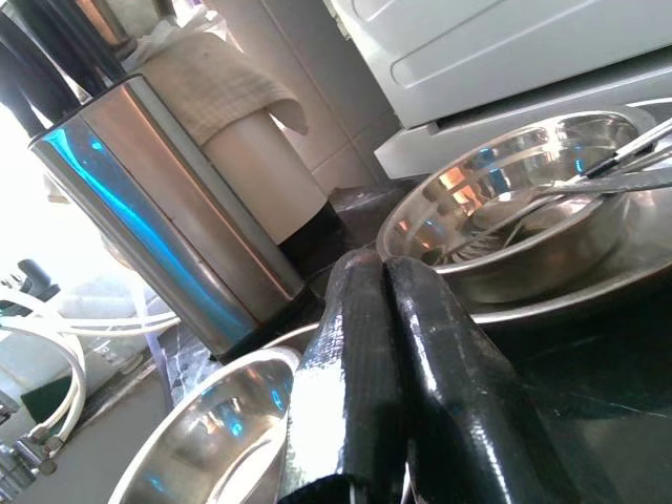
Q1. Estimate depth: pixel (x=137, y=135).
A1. 12.8 inches

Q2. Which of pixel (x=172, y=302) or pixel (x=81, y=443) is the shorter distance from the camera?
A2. Pixel (x=172, y=302)

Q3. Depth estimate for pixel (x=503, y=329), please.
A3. 6.9 inches

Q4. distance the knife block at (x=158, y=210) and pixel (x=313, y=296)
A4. 6.0 inches

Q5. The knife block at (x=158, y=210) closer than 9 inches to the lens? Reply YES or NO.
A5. NO

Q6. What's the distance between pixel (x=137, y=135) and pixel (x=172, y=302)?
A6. 5.7 inches

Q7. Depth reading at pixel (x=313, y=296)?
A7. 15.1 inches

